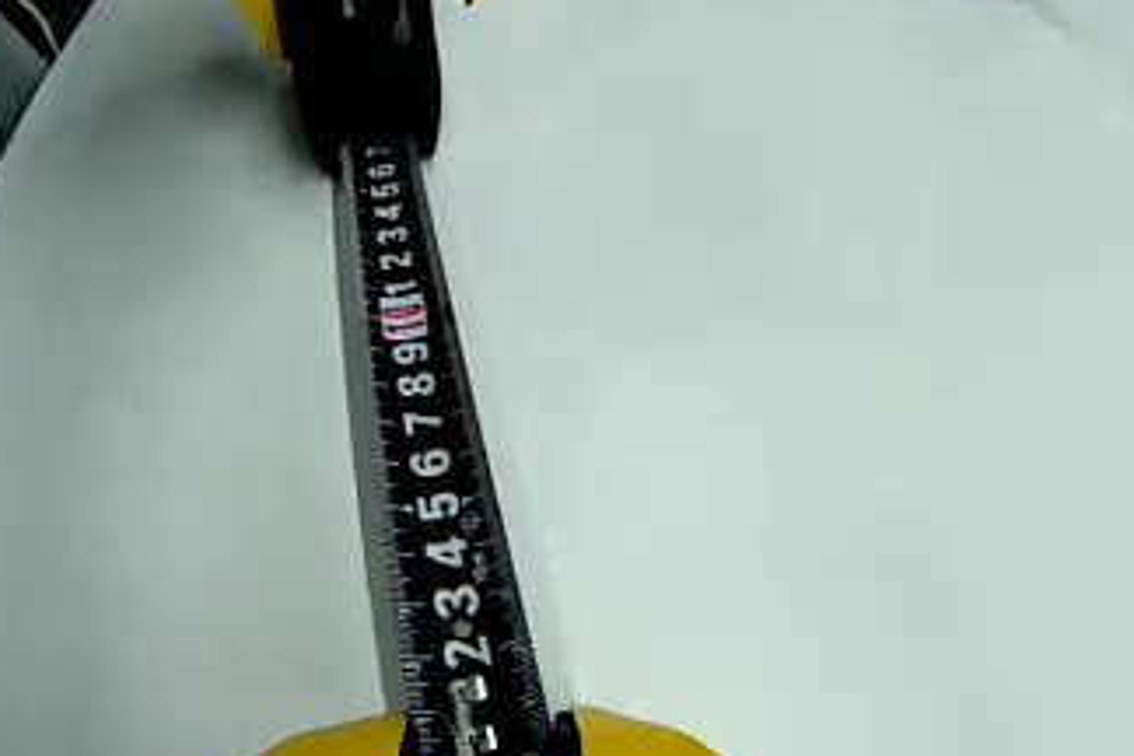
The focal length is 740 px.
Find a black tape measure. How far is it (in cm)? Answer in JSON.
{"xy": [477, 712], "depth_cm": 11.6}
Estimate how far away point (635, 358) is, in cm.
18.0
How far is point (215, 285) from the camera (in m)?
0.206
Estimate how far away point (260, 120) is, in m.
0.262
